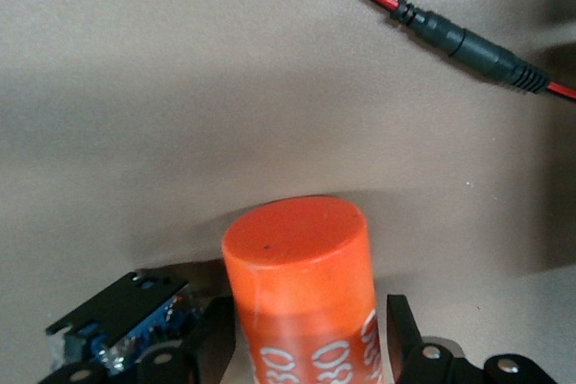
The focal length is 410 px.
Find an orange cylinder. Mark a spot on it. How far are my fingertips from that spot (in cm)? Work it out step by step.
Where the fingertips would meet: pixel (310, 314), depth ≈ 16.4 cm
Orange cylinder: pixel (296, 254), depth ≈ 11.5 cm
Forward = object depth - fingertip depth = 11.5 - 16.4 = -4.9 cm
Right of the fingertips ≈ -0.1 cm
Down from the fingertips ≈ -3.6 cm
Total distance = sqrt(forward^2 + right^2 + down^2) = sqrt((-4.9)^2 + (-0.1)^2 + (-3.6)^2) = 6.1 cm
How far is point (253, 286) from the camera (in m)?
0.116
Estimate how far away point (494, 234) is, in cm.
16.7
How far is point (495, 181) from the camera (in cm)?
15.8
